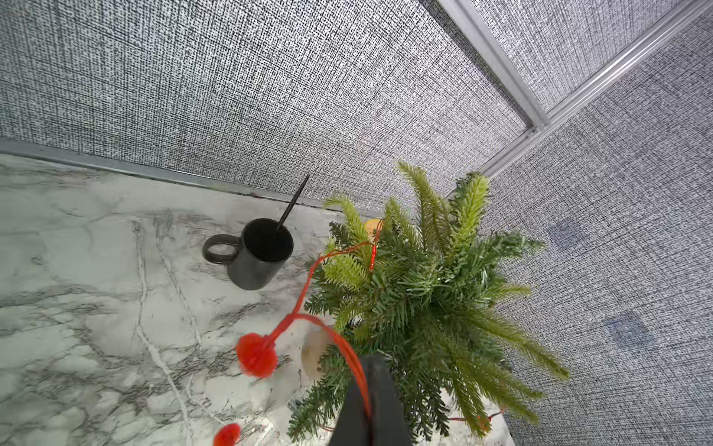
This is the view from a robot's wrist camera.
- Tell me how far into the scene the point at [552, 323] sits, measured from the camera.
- 66.4 centimetres
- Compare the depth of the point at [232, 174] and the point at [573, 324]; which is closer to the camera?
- the point at [232, 174]
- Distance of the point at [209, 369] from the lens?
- 34.2 centimetres
